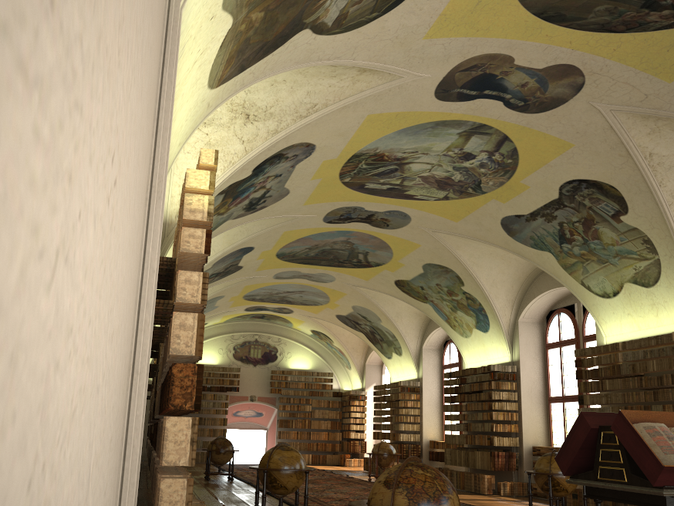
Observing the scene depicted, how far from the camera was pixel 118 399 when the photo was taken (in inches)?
102

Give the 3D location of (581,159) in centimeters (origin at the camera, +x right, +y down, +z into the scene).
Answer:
(487, -187, 1373)

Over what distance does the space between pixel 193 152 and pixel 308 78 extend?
91.7 inches

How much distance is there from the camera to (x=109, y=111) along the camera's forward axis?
1134 mm

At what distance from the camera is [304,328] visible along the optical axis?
3701 cm

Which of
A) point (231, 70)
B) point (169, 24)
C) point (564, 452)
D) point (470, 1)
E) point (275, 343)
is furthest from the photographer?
point (275, 343)

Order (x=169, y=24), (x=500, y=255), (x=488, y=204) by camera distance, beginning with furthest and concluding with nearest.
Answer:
(x=500, y=255) > (x=488, y=204) > (x=169, y=24)

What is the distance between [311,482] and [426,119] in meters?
14.3

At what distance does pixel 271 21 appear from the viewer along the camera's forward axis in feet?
23.1

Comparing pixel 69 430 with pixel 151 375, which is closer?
pixel 69 430

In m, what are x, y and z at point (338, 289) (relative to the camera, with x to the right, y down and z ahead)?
(0.08, 1.49, 27.80)

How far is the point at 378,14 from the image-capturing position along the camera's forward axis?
8724 millimetres

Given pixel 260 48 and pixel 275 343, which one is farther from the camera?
pixel 275 343

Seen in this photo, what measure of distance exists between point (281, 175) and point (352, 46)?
5063 mm

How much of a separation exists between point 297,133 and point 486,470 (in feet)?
49.6

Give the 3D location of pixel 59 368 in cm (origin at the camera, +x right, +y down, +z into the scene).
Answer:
(-33, 14, 81)

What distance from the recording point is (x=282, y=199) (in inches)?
633

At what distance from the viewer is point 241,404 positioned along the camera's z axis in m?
36.4

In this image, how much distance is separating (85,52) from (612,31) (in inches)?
422

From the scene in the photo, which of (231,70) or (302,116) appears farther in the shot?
(302,116)

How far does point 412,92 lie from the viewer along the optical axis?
11771 mm

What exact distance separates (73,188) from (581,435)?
8.07 m

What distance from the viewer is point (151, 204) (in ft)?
12.7
